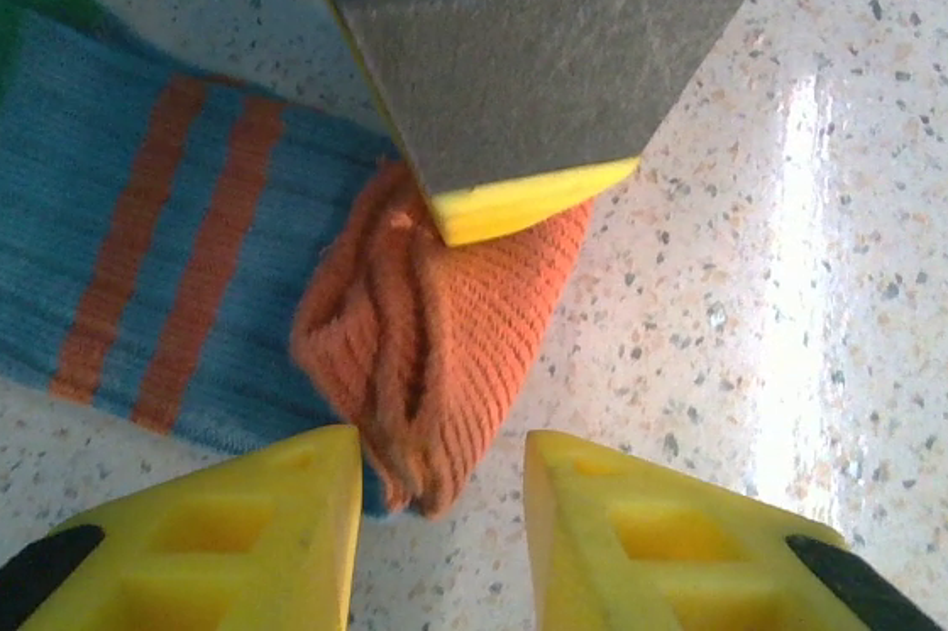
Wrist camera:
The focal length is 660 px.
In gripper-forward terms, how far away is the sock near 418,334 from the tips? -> Close to 0.030 metres.
